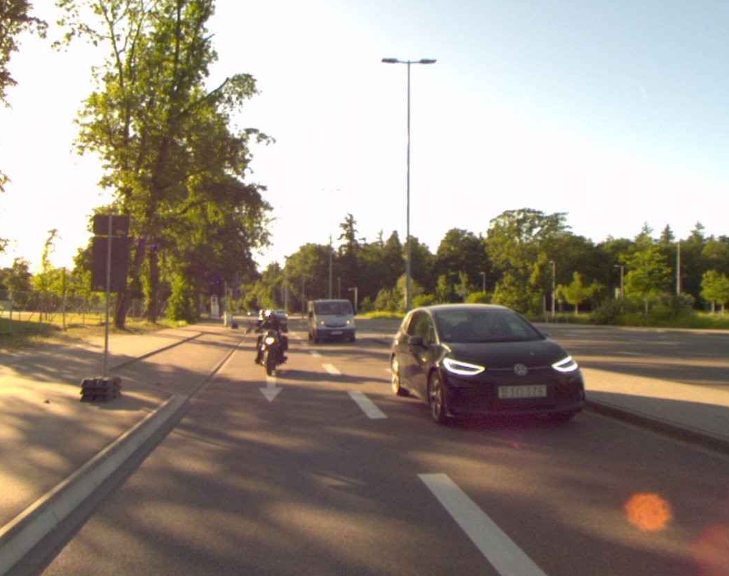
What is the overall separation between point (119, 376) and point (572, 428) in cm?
1051

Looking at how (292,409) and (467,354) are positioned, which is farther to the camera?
(292,409)

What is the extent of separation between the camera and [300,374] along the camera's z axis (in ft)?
52.8

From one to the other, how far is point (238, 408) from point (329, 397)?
1936 millimetres

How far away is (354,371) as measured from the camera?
16.4 metres

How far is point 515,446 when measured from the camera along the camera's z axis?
7.57 m

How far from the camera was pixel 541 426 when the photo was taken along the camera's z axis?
8719mm

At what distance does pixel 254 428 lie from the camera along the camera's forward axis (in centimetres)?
891

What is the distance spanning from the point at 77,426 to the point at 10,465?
2.12 meters

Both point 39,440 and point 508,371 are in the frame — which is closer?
point 39,440

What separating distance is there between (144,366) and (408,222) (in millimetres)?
14534

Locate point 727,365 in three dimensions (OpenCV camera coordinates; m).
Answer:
(8.83, 1.95, 16.95)

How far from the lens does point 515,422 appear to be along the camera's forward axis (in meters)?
7.92

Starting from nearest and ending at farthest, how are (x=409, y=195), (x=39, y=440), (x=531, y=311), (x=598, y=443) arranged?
1. (x=39, y=440)
2. (x=598, y=443)
3. (x=409, y=195)
4. (x=531, y=311)

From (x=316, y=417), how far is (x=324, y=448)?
2042 mm

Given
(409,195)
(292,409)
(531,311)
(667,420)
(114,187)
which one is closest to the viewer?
(667,420)

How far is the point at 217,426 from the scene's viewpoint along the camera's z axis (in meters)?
8.94

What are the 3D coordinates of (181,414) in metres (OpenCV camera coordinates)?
(-3.10, 2.11, 10.13)

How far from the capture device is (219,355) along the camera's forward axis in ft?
72.7

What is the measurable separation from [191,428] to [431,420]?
345cm

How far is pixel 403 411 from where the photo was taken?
10.1 metres

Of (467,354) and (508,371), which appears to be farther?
(467,354)

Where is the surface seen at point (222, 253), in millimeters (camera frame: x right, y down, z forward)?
(-14828, -3419, 63152)
